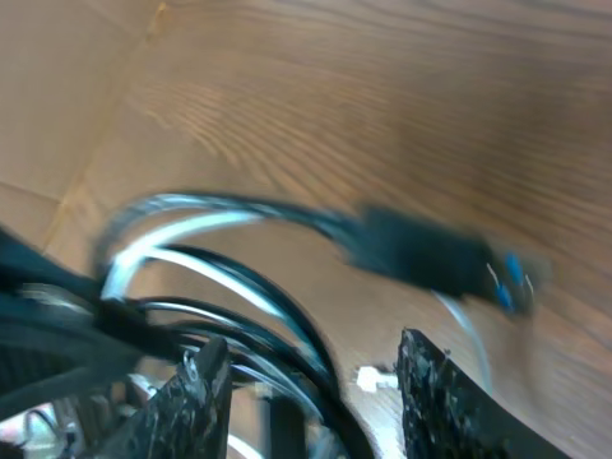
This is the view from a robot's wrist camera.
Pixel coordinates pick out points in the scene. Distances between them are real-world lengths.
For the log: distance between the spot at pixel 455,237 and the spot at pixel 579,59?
145 mm

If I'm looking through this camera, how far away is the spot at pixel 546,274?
255 mm

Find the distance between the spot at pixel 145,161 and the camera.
681 mm

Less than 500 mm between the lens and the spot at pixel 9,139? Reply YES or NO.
NO

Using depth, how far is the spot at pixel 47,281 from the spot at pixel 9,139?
815 mm

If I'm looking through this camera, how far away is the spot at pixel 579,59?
278 mm

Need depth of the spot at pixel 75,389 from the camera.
133 mm

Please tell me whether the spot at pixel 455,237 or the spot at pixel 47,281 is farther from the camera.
The spot at pixel 455,237

